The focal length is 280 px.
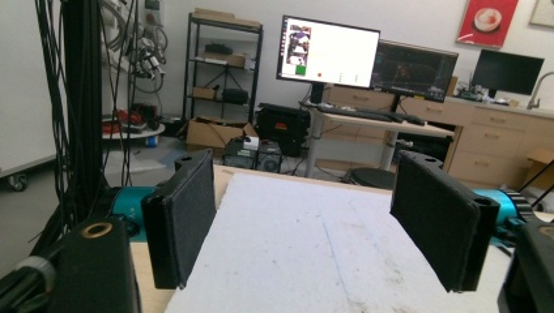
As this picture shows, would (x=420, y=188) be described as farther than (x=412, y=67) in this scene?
No

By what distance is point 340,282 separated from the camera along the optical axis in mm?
250

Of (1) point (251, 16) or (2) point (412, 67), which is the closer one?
(2) point (412, 67)

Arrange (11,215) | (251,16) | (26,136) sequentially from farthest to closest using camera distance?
(251,16), (26,136), (11,215)

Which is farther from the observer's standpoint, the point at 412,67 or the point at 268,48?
the point at 268,48

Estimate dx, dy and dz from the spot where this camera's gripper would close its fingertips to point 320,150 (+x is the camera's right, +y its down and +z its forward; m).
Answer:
(0.305, -0.048, 1.954)

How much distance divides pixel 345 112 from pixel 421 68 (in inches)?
27.31

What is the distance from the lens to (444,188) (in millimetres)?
79

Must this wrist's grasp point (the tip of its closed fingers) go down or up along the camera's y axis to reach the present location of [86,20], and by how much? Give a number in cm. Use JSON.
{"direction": "up", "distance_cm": 46.3}

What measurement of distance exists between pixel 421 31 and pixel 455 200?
11.764 feet

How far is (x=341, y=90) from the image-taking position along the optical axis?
2664 mm

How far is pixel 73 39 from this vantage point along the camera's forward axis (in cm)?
95.2

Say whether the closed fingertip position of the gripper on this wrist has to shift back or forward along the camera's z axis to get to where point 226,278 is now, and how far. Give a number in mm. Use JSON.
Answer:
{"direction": "forward", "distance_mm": 122}

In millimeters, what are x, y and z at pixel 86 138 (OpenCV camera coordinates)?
(-694, -63, 1025)

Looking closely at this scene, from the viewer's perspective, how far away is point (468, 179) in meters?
2.852

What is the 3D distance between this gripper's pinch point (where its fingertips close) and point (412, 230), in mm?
44

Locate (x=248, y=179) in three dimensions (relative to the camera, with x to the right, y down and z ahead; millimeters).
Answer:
(-46, 37, 456)

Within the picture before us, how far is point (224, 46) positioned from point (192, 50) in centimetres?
37.1

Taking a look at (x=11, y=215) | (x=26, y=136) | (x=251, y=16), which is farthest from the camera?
(x=251, y=16)

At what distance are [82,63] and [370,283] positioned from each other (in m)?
1.128

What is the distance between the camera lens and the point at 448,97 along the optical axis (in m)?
2.638

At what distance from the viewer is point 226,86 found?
3340 mm

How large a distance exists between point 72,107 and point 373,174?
1.278 meters

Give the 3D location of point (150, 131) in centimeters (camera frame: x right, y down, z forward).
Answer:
(-120.6, -24.0, 269.5)

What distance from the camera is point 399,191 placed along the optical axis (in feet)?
0.364

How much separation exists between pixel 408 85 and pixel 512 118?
5.144ft

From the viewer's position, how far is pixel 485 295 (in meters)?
0.261
